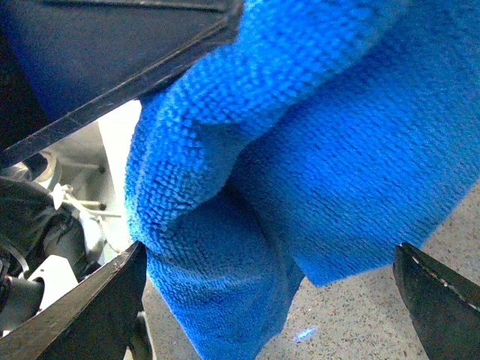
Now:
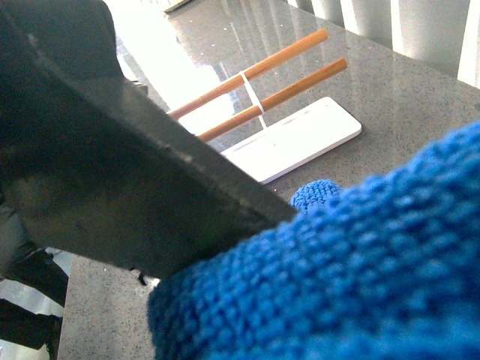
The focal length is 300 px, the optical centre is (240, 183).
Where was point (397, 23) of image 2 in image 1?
out of view
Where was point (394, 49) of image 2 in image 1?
out of view
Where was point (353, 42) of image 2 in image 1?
out of view
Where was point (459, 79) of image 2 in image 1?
out of view
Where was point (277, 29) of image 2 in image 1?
out of view
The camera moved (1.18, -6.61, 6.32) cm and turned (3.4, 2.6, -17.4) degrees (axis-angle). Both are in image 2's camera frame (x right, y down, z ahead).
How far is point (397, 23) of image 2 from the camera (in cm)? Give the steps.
Match in image 1: out of view, so can't triangulate
Depth ≈ 53.1 cm
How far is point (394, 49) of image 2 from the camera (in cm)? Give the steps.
Match in image 1: out of view, so can't triangulate
Depth ≈ 57.0 cm
